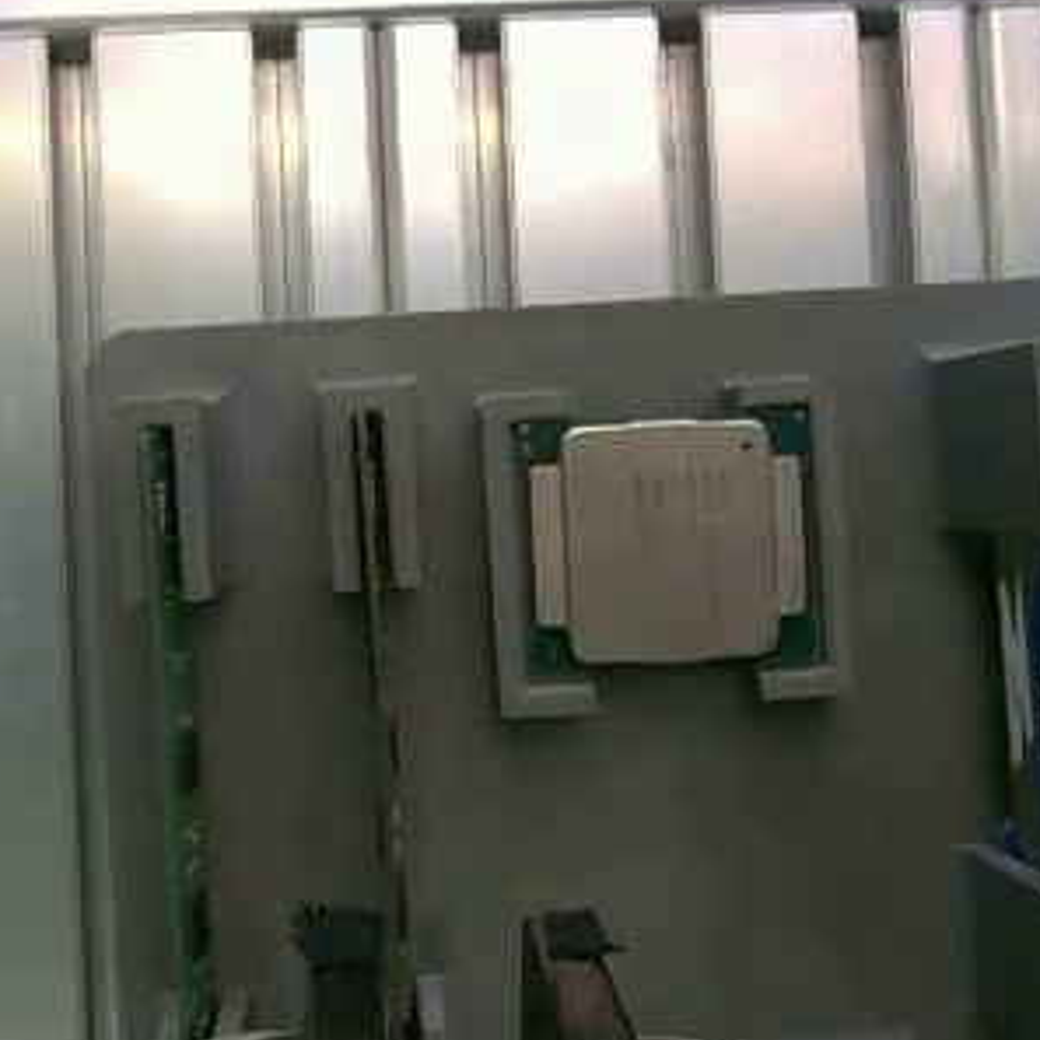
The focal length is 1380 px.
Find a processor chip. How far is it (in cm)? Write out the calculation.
Location: (663, 502)
Edges: (667, 421), (674, 663)
Size in pixels = √((674 − 667)² + (663 − 421)²) = 242 px
Actual size ≈ 4.3 cm
Distance = focal length × actual size ÷ size in pixels = 1380 × 4.3 ÷ 242 = 24.5 cm
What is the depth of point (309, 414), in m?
0.26
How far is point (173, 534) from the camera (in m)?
0.24
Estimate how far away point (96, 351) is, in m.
0.26
